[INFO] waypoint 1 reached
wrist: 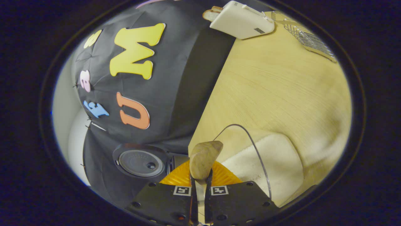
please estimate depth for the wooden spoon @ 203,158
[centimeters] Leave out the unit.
10.3
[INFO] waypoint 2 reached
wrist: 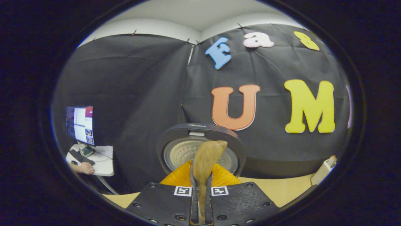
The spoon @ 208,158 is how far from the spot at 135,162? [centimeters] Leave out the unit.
107.7
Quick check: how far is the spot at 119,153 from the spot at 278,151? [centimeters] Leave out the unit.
128.9
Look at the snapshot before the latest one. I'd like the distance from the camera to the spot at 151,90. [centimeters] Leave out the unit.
52.5
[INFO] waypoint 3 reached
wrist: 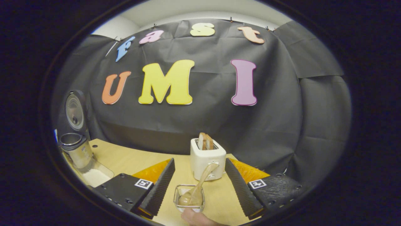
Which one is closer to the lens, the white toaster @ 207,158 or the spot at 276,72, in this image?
white toaster @ 207,158
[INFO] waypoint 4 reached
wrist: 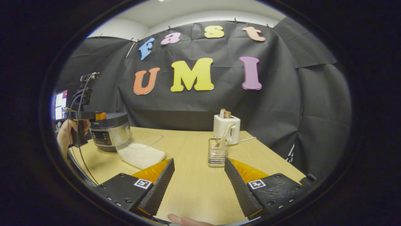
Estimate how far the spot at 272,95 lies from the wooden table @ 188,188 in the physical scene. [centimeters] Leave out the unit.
82.1
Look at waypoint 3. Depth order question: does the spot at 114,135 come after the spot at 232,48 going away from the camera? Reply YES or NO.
YES
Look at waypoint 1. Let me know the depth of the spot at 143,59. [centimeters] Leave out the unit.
36.9
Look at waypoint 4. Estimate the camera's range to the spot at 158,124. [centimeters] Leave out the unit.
89.1
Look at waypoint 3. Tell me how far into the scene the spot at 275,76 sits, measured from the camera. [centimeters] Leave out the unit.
45.1
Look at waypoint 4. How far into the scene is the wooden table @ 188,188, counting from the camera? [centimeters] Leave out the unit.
23.5
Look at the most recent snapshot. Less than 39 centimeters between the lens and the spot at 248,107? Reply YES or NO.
NO
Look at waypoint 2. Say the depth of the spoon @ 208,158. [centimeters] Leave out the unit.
10.3
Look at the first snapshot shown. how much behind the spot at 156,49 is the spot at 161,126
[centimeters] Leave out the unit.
42.3
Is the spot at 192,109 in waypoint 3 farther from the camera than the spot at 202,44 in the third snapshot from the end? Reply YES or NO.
NO
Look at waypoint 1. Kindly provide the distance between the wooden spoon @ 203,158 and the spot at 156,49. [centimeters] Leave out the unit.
53.4
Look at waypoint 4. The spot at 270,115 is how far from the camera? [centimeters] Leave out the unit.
64.6
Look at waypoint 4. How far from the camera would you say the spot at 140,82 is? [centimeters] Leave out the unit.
84.9
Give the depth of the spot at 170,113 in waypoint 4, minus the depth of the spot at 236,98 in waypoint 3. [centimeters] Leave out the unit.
32.8
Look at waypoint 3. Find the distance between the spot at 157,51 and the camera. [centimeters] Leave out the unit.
53.1
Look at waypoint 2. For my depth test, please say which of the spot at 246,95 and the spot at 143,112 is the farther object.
spot at 143,112
